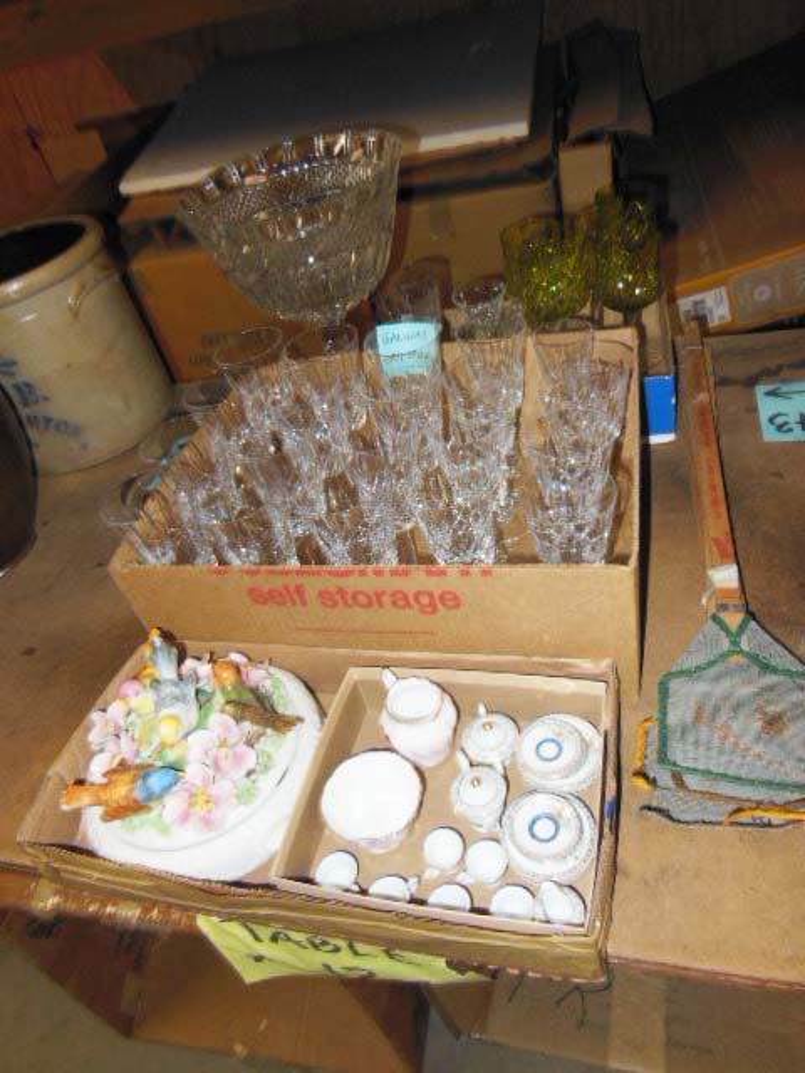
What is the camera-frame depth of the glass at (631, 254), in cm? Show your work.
Opposite edges: (626, 194), (627, 319)
Real span across the view ≈ 15.5 cm
Apparent span = √((627 - 626)² + (319 - 194)²) = 125 px
Focal length ≈ 770 px
Depth = focal length × real span / apparent span = 770 × 15.5 / 125 = 95.5 cm
